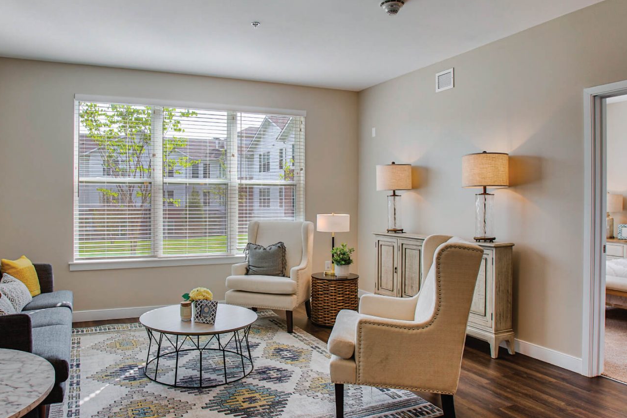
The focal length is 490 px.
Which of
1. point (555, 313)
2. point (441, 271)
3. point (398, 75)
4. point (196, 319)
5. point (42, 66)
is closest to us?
point (441, 271)

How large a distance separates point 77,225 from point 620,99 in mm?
7054

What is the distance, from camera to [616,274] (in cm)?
534

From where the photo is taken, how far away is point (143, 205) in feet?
16.7

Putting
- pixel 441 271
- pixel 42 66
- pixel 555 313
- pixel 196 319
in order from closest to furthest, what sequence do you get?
pixel 441 271 → pixel 196 319 → pixel 555 313 → pixel 42 66

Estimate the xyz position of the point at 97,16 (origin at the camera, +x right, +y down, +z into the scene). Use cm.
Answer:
(-161, -143, 347)

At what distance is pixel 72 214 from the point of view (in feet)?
15.5

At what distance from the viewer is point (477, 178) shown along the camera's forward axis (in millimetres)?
4072

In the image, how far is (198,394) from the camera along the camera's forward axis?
301 cm

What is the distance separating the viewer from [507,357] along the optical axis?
4.05 m

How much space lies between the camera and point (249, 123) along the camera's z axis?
565 cm

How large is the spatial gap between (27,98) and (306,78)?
2927mm

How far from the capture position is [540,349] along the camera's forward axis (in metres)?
3.97

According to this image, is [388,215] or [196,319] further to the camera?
[388,215]

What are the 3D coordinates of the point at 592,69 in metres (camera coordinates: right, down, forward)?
(1.93, -0.98, 3.59)

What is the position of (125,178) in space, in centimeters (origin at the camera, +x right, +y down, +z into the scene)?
(-201, -33, 501)

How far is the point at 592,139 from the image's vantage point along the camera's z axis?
360 centimetres

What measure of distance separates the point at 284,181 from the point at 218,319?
2777 millimetres

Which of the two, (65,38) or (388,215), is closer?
(65,38)

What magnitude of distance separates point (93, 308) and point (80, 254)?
0.57 m

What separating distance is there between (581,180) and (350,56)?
7.36 ft

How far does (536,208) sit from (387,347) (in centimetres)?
207

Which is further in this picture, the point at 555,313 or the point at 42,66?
the point at 42,66
